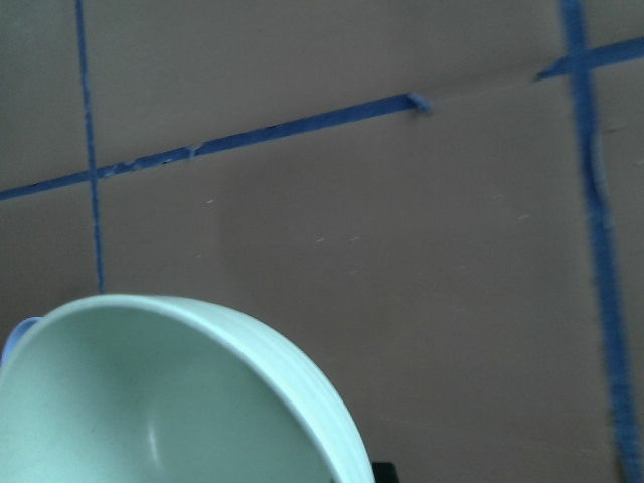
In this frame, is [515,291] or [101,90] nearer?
[515,291]

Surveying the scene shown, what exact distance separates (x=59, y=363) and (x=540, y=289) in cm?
22.2

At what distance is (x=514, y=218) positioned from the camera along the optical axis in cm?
24.7

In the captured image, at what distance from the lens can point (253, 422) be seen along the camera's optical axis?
7.00 inches

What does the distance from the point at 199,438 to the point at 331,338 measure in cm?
12.9

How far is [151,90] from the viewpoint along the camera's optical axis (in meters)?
0.382

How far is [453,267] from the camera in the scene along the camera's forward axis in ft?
0.863

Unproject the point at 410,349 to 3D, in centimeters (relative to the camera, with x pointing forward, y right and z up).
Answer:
(27.6, 5.1, -6.5)

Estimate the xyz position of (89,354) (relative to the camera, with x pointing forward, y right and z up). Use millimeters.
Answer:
(173, -87, -43)

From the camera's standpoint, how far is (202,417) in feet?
0.608

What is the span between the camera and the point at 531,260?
243mm

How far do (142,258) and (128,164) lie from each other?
81mm

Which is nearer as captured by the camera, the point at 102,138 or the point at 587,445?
the point at 587,445

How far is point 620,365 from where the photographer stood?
0.736ft

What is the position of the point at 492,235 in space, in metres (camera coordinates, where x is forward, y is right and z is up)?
(0.252, 0.092, 0.002)

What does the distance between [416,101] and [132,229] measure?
0.854 ft

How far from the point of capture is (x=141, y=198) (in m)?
0.390

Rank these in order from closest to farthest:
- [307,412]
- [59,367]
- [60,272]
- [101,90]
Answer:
[307,412]
[59,367]
[101,90]
[60,272]

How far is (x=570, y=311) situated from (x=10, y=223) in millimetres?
525

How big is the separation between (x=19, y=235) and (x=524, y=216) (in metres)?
0.484

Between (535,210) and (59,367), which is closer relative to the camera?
(59,367)

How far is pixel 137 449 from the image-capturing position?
0.189m

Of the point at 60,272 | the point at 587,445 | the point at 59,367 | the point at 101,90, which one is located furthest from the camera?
the point at 60,272
